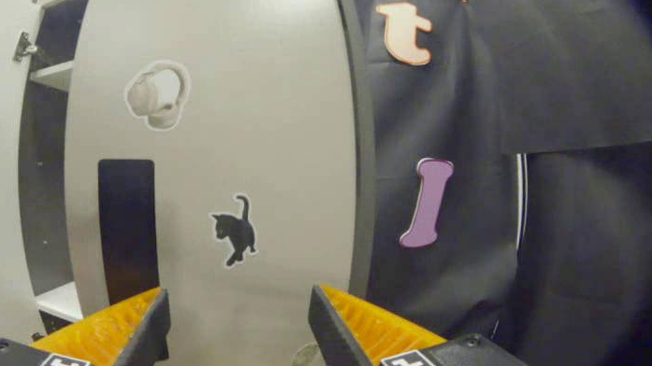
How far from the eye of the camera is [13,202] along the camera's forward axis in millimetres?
257

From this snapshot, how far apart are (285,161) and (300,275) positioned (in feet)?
0.441

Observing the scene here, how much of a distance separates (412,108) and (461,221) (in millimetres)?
443

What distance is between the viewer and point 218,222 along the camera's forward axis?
27.4 cm

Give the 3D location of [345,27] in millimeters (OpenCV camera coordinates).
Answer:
(37, -202, 308)

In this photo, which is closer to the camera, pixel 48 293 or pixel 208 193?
pixel 208 193

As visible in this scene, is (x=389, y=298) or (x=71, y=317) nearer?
(x=71, y=317)

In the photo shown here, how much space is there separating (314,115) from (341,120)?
0.095 ft

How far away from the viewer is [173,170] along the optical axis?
0.859ft

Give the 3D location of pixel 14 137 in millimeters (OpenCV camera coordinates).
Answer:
(-448, -77, 253)

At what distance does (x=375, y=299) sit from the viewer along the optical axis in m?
0.918

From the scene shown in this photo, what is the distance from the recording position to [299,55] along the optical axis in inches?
11.34

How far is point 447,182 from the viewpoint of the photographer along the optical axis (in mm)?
930

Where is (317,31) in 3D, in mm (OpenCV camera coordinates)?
(3, -188, 293)

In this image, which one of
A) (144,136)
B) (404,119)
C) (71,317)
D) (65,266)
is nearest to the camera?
(144,136)

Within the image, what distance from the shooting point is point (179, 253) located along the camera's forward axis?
0.267 meters

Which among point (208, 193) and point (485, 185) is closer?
point (208, 193)

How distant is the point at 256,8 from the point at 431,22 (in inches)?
36.50

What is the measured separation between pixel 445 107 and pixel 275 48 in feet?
2.620

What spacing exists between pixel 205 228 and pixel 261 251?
62 millimetres

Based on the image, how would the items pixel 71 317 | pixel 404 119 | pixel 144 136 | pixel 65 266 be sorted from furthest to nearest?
pixel 404 119, pixel 65 266, pixel 71 317, pixel 144 136

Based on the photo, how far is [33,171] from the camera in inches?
12.23

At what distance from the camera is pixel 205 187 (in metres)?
0.270
